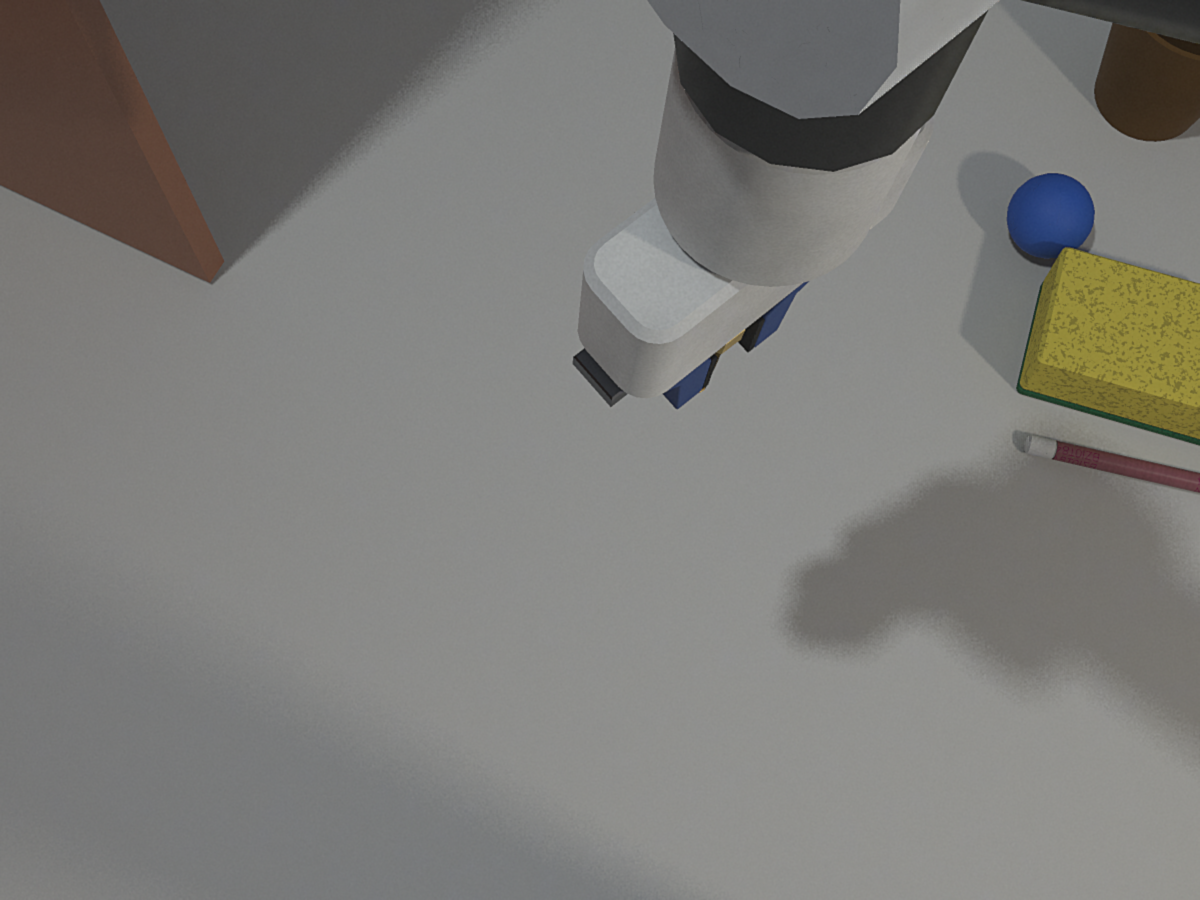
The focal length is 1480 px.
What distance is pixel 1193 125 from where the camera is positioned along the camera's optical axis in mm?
797

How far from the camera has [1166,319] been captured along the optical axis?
710 mm

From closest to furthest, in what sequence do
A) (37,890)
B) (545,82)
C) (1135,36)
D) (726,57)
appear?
1. (726,57)
2. (37,890)
3. (1135,36)
4. (545,82)

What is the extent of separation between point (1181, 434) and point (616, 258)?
19.42 inches

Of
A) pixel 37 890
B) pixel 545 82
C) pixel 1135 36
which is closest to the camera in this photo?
pixel 37 890

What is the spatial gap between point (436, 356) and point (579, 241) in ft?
0.32

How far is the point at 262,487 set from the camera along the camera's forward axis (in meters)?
0.72

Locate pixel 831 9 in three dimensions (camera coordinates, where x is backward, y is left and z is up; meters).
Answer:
(-0.193, -0.030, 0.057)

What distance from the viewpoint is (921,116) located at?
26.3 centimetres

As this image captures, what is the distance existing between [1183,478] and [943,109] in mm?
235

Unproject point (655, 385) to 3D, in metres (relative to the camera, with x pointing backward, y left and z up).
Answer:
(-0.346, -0.013, 0.015)

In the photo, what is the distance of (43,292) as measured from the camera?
75.6 cm

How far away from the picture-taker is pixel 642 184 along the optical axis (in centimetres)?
78.1

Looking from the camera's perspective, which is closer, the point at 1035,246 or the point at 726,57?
the point at 726,57

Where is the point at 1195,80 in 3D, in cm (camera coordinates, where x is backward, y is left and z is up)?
(-72.6, -29.1, 18.1)

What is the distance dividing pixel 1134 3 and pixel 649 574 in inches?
21.53

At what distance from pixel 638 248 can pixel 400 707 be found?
405 millimetres

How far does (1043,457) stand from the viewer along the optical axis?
2.373 feet

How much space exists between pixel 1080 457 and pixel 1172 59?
19.7 cm

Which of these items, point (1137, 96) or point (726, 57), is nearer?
point (726, 57)

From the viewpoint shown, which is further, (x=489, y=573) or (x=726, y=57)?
(x=489, y=573)

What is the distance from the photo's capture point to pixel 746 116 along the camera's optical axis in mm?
258

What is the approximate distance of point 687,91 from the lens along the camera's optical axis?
270mm
